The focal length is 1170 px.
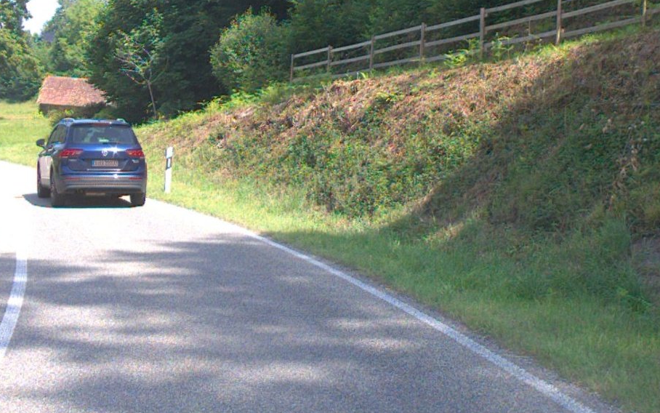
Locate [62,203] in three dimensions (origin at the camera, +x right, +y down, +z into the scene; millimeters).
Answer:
(-4949, -46, 21546)

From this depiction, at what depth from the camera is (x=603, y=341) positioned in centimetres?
812

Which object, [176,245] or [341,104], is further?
[341,104]

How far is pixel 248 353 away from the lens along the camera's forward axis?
814cm

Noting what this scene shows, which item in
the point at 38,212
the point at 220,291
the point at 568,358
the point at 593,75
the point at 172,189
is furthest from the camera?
the point at 172,189

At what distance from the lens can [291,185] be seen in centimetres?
2630

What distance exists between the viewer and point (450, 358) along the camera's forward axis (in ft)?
26.3

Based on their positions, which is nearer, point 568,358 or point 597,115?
point 568,358

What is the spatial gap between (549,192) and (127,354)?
315 inches

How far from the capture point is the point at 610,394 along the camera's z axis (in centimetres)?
693

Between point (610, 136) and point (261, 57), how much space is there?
29371 millimetres

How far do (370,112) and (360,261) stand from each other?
11.9 meters

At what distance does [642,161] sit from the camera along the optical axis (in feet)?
44.0

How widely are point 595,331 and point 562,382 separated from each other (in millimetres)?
1081

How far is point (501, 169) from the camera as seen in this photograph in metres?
17.4

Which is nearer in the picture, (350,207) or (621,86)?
(621,86)

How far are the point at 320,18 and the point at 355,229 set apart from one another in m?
23.3

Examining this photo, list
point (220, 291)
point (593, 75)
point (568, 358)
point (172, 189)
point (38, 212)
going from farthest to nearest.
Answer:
point (172, 189)
point (38, 212)
point (593, 75)
point (220, 291)
point (568, 358)

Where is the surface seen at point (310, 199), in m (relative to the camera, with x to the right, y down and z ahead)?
(-0.42, -0.14, 24.25)

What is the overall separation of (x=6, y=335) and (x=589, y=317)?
174 inches

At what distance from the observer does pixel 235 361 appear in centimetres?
784

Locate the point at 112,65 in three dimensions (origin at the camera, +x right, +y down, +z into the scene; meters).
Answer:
(-10.17, -6.30, 54.23)

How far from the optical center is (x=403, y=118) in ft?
77.1
